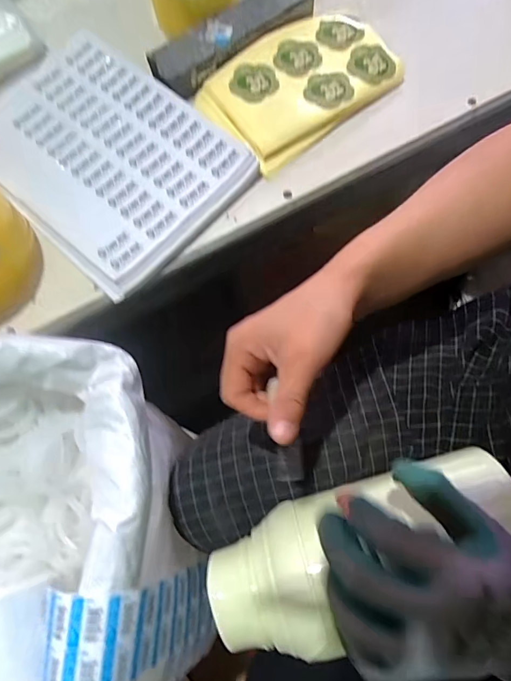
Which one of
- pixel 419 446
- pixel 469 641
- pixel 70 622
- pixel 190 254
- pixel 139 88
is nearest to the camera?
pixel 469 641

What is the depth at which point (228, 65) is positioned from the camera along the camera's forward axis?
1.768 feet

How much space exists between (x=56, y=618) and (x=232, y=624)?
0.432ft

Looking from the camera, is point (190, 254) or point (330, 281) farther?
point (190, 254)

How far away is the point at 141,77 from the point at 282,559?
0.530 m

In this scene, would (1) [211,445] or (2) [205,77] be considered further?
(2) [205,77]

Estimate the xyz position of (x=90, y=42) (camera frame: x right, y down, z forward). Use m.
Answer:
(-0.187, -0.335, 0.568)

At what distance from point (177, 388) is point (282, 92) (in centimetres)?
59.1

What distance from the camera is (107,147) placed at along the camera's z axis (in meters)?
0.509

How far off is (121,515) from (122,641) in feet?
0.312

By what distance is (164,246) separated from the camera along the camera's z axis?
1.498ft

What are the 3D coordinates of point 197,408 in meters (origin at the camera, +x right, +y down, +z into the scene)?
(-0.126, 0.164, 0.946)

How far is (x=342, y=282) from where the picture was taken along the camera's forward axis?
0.303m

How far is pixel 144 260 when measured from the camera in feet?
1.481

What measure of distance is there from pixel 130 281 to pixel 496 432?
15.09 inches

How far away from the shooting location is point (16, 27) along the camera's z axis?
0.564m

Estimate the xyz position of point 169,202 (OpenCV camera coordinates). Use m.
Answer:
(-0.086, -0.137, 0.476)

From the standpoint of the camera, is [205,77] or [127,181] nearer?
[127,181]

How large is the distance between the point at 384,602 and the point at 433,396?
0.763ft

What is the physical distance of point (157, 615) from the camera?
338mm

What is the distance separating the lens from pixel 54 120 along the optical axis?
53.2 cm

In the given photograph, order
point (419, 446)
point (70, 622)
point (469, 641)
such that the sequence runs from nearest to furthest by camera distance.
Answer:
point (469, 641)
point (70, 622)
point (419, 446)

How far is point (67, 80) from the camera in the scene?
55.2cm
